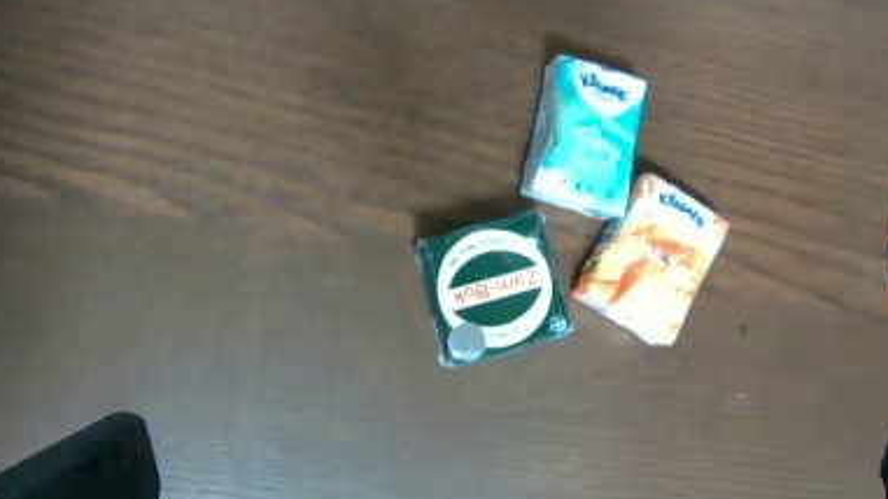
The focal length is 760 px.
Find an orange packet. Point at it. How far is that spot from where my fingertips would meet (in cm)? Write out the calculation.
Where the fingertips would meet: pixel (507, 458), depth ≈ 9.5 cm
Orange packet: pixel (644, 271), depth ≈ 37.3 cm
Forward = object depth - fingertip depth = 37.3 - 9.5 = 27.8 cm
Right of the fingertips ≈ 6.4 cm
Down from the fingertips ≈ 0.6 cm
Total distance = √(forward² + right² + down²) = √(27.8² + 6.4² + 0.6²) = 28.5 cm
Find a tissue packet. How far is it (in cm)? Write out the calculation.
Position in the image: (583, 145)
Edge pixels: (570, 209), (602, 65)
Size in the image = √((602 - 570)² + (209 - 65)²) = 148 px
Actual size ≈ 7.6 cm
Distance from the camera = focal length × actual size / size in the image = 760 × 7.6 / 148 = 39.0 cm
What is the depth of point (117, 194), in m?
0.356
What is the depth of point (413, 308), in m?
0.376
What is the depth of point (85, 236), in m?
0.349
